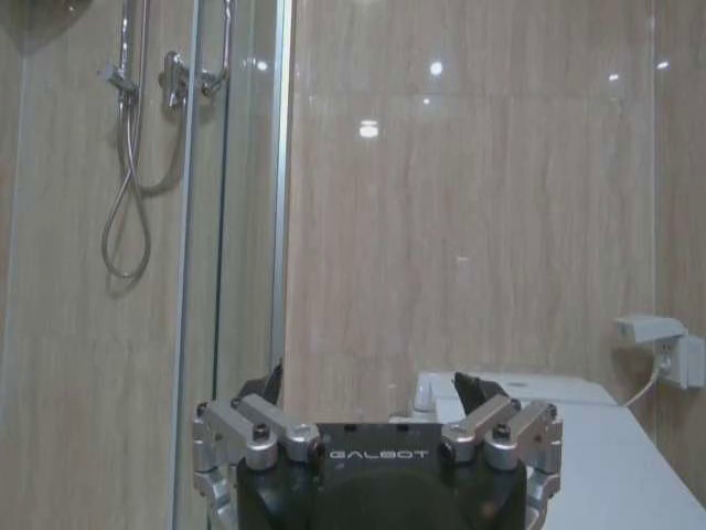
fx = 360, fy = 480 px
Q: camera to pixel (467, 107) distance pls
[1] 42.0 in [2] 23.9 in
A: [1]
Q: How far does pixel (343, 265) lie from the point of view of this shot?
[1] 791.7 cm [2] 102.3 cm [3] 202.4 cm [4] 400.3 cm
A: [2]
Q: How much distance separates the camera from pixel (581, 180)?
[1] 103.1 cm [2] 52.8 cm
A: [1]
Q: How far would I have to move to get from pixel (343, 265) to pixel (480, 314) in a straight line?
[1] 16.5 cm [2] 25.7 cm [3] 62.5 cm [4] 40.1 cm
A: [4]
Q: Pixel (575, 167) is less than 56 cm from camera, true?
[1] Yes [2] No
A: [2]
